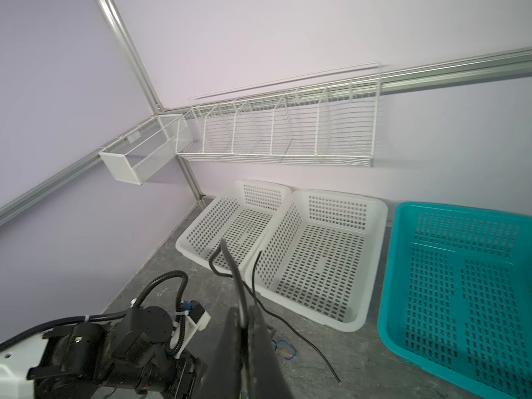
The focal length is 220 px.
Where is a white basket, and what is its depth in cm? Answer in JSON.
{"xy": [322, 243], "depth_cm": 66.7}
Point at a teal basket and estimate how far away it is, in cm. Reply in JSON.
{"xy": [468, 318], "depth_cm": 44.1}
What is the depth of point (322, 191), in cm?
69.3
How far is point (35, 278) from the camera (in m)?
0.620
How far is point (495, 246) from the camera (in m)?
0.494
